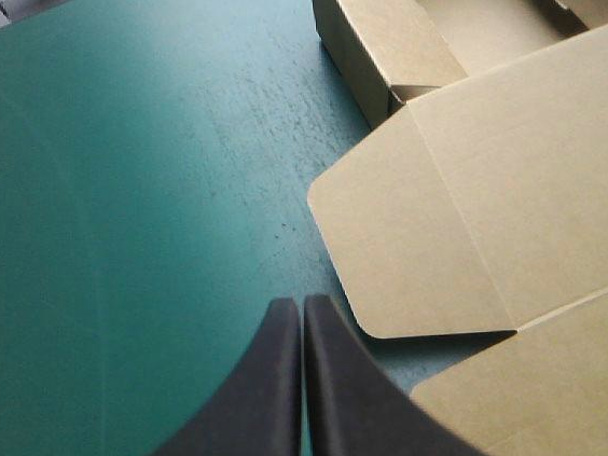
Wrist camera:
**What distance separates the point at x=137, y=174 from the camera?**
20.8 inches

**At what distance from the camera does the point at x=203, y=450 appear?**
2.6 inches

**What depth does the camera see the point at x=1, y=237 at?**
20.4 inches

